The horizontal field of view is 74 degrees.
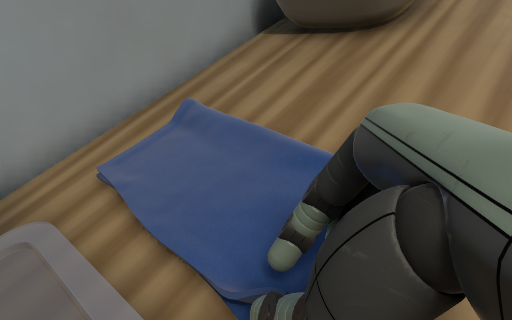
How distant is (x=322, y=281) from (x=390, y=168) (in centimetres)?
4.2

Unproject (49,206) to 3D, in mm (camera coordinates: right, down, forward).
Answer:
(-237, 53, 392)

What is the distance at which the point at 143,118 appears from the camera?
1.698ft

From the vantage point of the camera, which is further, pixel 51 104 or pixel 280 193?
pixel 51 104

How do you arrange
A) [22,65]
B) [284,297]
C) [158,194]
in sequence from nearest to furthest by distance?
[284,297]
[158,194]
[22,65]

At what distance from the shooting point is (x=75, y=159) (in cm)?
47.0

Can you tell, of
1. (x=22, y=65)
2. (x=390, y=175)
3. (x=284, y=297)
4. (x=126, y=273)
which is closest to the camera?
(x=390, y=175)

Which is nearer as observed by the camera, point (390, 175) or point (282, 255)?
point (390, 175)

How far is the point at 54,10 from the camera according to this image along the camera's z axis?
0.446m

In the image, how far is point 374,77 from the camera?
1.389 ft

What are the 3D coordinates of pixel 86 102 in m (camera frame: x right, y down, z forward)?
(-0.249, -0.084, 0.501)

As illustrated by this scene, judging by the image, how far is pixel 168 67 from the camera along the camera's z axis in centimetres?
58.5

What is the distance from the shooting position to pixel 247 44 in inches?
26.14

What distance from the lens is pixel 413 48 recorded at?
0.457 meters

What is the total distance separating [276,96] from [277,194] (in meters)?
0.201

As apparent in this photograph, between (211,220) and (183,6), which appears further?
(183,6)

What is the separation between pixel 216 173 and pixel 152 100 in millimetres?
298

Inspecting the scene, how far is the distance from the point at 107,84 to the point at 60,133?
0.323 feet

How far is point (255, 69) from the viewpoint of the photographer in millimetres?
551

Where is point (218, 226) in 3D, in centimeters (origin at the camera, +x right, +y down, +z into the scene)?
(-3.1, 5.4, 27.9)

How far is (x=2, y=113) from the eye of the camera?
431mm

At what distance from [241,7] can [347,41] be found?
0.804 ft

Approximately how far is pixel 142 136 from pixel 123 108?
0.105 meters
